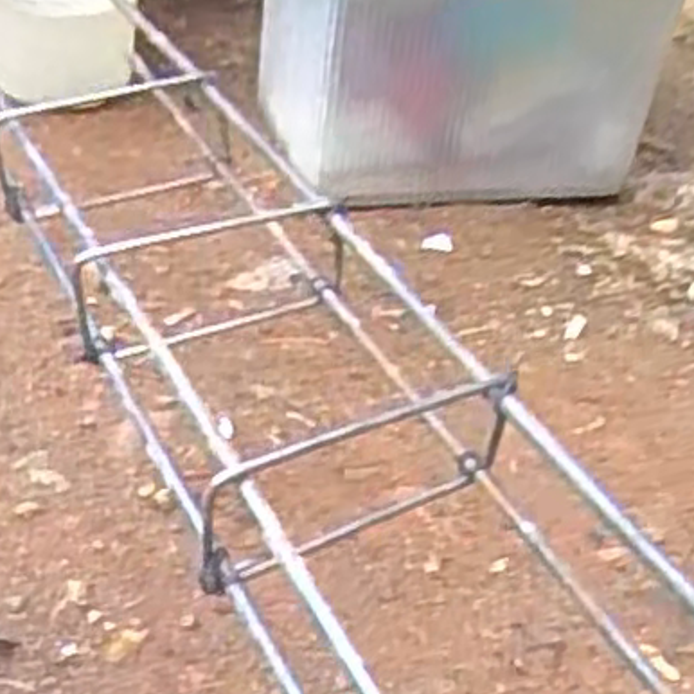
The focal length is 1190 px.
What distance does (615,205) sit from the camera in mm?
1123

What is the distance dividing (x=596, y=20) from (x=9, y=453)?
1.974 feet

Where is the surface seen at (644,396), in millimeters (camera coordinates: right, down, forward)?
(216, 37, 868)

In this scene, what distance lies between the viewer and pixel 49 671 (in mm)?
635

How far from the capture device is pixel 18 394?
0.833 m

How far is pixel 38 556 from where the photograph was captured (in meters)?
0.702

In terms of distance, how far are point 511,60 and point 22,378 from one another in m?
0.496

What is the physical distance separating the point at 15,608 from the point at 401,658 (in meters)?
0.225

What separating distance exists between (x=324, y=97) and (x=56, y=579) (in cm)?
52.2

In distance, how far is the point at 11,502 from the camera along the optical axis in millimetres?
739

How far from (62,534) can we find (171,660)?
0.404 ft

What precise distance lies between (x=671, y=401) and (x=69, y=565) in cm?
44.4

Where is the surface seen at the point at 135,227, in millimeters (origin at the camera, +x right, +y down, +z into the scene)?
(-178, -98, 1013)

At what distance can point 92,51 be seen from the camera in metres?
1.166

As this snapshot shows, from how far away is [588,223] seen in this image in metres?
1.095

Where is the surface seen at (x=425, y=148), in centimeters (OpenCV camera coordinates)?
(6.9, -17.4, 108.8)

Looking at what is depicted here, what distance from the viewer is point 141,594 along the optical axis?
67.8 cm

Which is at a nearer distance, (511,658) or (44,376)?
(511,658)

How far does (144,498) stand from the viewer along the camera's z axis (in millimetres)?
741
